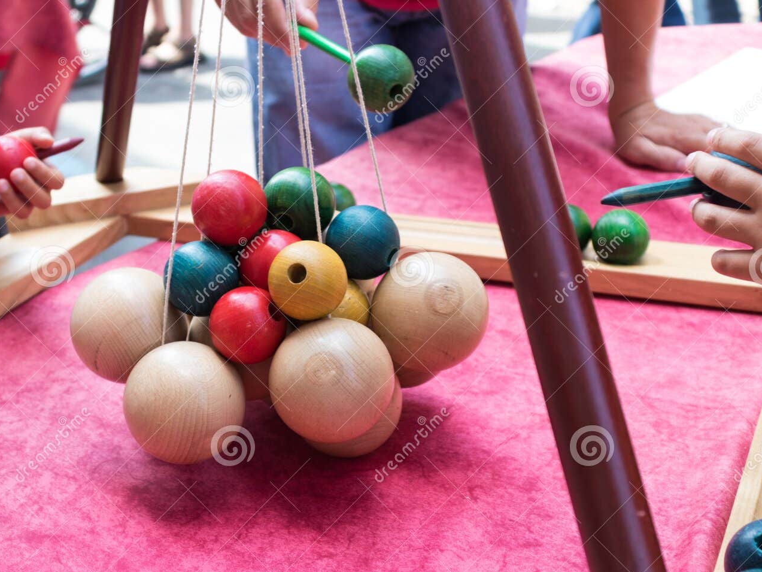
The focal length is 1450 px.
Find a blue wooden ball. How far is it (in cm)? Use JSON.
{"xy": [364, 241], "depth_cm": 92.1}
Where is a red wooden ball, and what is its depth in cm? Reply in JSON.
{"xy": [229, 208], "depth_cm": 91.3}
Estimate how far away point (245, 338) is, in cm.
89.1
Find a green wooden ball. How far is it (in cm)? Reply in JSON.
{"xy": [298, 202], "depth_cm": 93.8}
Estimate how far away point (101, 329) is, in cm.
91.9
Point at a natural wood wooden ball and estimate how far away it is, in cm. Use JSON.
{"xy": [331, 380], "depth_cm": 86.8}
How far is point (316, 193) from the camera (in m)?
0.926
